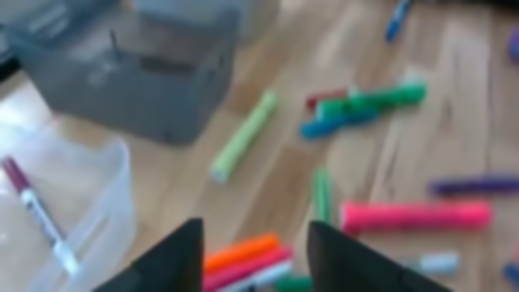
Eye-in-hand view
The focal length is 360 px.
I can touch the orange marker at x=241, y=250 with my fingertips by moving 0.1 inches left, 3.3 inches down and 5.2 inches forward.
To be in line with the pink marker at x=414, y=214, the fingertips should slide 5.2 inches right.
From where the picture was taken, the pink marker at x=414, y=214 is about 10.9 inches away.
